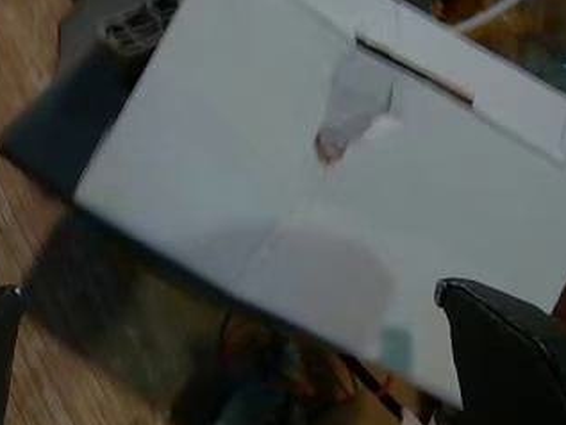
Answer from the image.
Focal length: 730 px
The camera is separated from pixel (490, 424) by 9.8 cm.
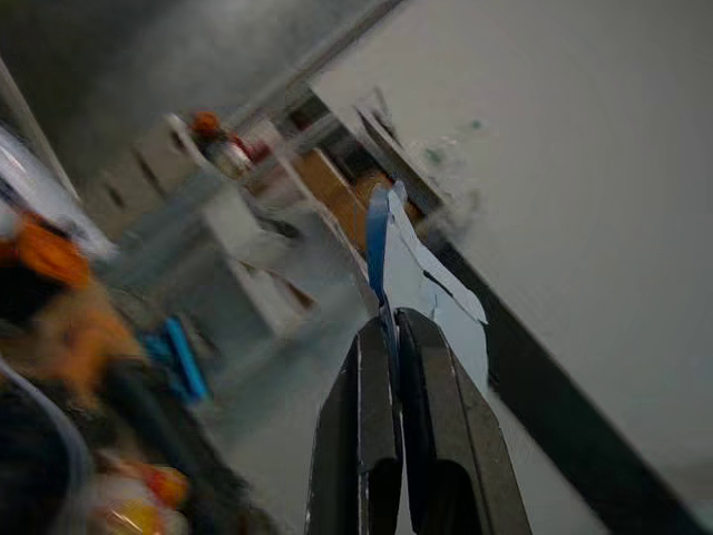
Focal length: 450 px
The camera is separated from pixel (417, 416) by 7.7 cm.
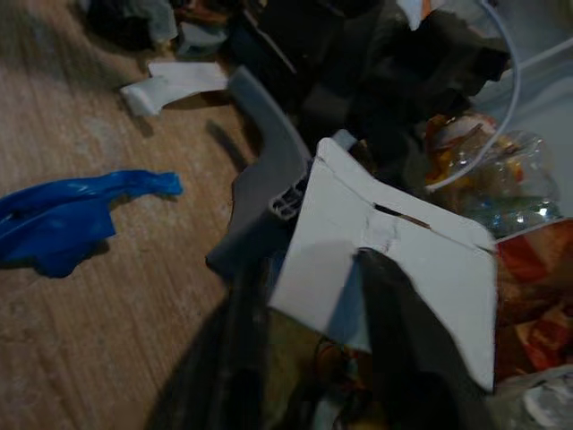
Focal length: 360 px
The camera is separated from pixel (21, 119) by 13.6 cm.
